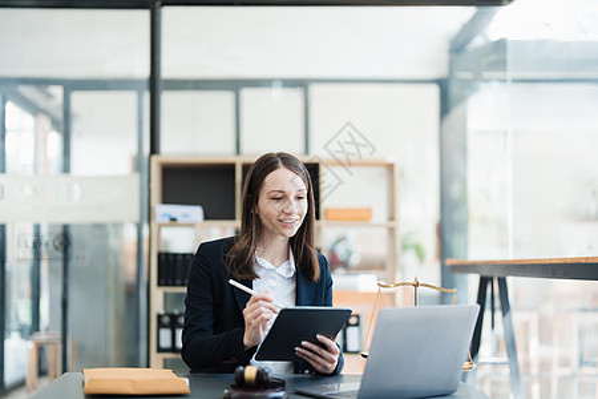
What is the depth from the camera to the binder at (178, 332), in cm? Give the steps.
Edge pixels: (178, 312), (176, 352)
True size across the view ≈ 22.4 cm
Apparent size = √((178 − 176)² + (352 − 312)²) = 40 px
Focal length ≈ 730 px
Distance = focal length × true size ÷ apparent size = 730 × 22.4 ÷ 40 = 408.8 cm
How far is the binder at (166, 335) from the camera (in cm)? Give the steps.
Edge pixels: (165, 313), (165, 352)
True size across the view ≈ 22.0 cm
Apparent size = 352 − 313 = 39 px
Distance = focal length × true size ÷ apparent size = 730 × 22.0 ÷ 39 = 411.8 cm
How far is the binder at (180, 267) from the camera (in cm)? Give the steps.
Edge pixels: (180, 253), (180, 286)
True size across the view ≈ 18.0 cm
Apparent size = 286 − 253 = 33 px
Distance = focal length × true size ÷ apparent size = 730 × 18.0 ÷ 33 = 398.2 cm
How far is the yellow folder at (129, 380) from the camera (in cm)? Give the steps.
Edge pixels: (82, 381), (189, 382)
True size across the view ≈ 22.1 cm
Apparent size = √((189 − 82)² + (382 − 381)²) = 107 px
Distance = focal length × true size ÷ apparent size = 730 × 22.1 ÷ 107 = 150.8 cm
